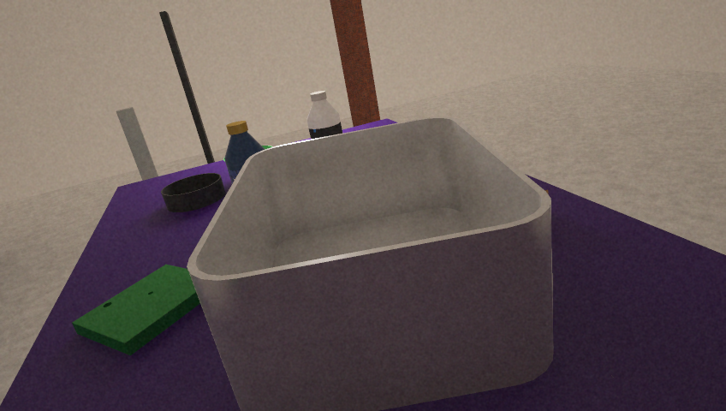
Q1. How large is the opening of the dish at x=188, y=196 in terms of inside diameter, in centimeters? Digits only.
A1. 10.8

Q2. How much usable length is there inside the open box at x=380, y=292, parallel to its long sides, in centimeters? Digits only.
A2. 32.9

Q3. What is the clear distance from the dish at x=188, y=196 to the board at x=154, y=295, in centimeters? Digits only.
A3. 24.1

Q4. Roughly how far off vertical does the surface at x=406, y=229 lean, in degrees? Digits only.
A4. 90

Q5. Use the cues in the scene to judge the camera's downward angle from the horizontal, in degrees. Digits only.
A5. 23

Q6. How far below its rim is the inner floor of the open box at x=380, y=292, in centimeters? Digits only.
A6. 12.9

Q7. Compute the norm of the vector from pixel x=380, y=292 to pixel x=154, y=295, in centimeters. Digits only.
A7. 35.1

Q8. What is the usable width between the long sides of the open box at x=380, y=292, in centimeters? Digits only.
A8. 25.7

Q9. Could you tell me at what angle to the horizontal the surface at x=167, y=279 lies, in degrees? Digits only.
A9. 0

